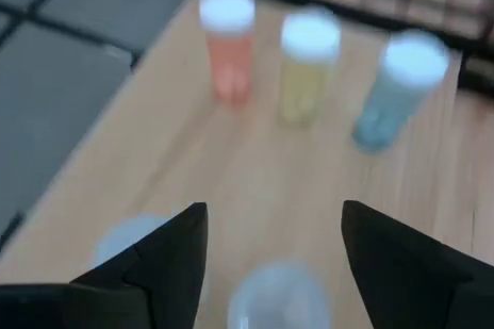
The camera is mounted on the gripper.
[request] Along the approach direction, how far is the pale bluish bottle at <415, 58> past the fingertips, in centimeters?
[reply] about 5.3 centimeters
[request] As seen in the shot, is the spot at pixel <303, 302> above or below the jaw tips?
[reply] below
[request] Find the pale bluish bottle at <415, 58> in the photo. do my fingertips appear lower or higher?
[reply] lower
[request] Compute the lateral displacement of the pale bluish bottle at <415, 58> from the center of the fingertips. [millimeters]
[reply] 62 millimeters to the right
